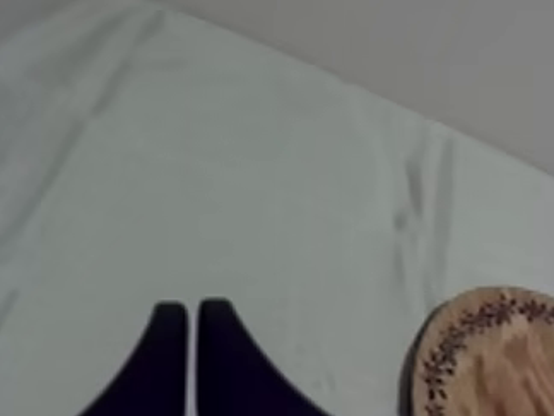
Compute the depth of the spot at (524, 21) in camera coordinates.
59.4 centimeters.
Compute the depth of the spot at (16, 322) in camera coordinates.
31.0 centimeters.
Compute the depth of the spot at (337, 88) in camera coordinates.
62.9 centimeters.
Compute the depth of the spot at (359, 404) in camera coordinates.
35.4 centimeters.
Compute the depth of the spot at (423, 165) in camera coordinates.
57.9 centimeters.
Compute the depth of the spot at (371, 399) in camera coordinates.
36.0 centimeters.
